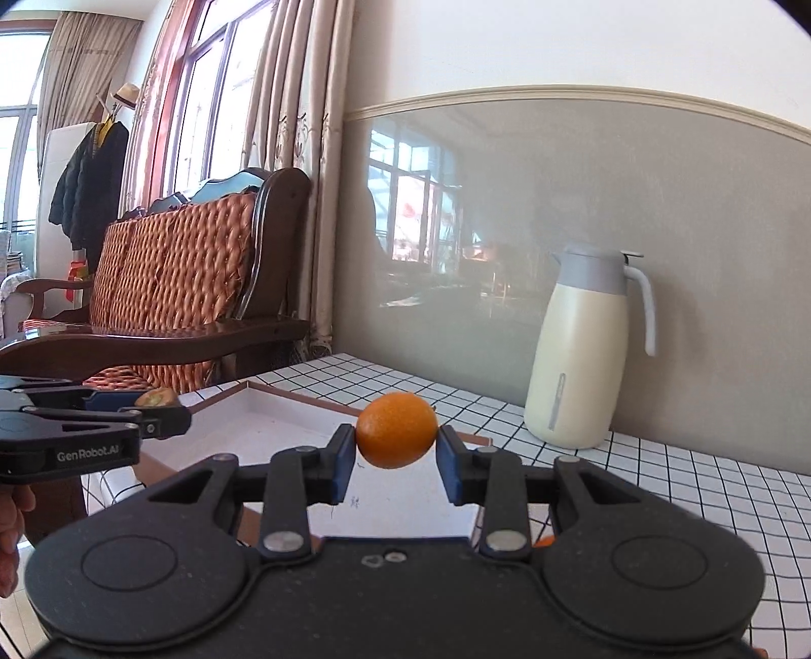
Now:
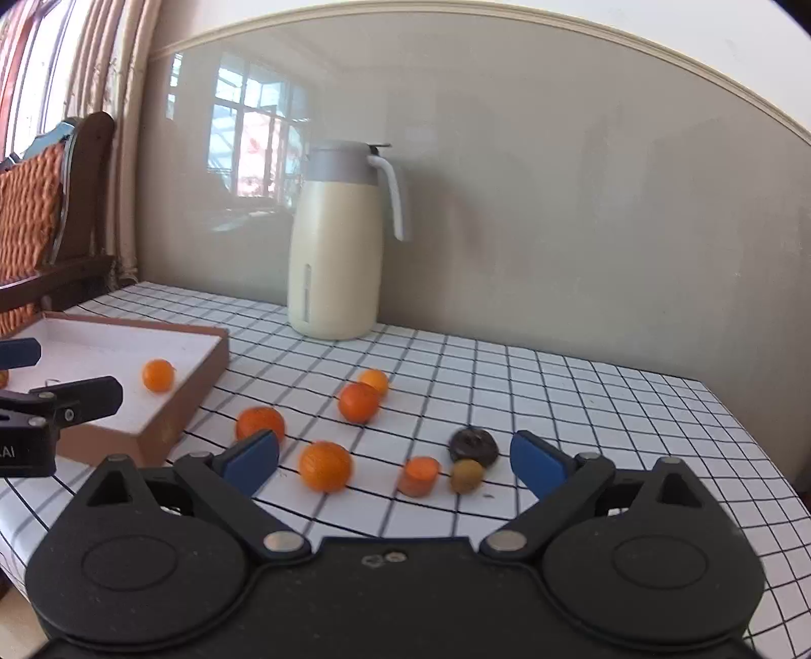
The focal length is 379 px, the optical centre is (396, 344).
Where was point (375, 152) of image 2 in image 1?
[627, 262]
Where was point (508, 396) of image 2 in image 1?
[730, 512]
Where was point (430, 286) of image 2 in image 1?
[653, 394]
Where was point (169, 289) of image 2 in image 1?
[374, 367]
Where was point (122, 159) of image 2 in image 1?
[321, 222]
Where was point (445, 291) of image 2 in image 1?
[666, 400]
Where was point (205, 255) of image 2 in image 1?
[416, 337]
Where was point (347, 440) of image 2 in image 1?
hidden
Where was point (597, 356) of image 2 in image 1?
[782, 463]
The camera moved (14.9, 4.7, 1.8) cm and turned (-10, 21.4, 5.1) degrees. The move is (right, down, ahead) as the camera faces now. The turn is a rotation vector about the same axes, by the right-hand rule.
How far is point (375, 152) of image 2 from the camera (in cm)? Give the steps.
Match in image 1: (627, 262)
Lens distortion: too large to triangulate
Depth ≈ 46.6 cm
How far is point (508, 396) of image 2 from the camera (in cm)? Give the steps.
Match in image 1: (730, 512)
Lens distortion: too large to triangulate
Depth ≈ 43.0 cm
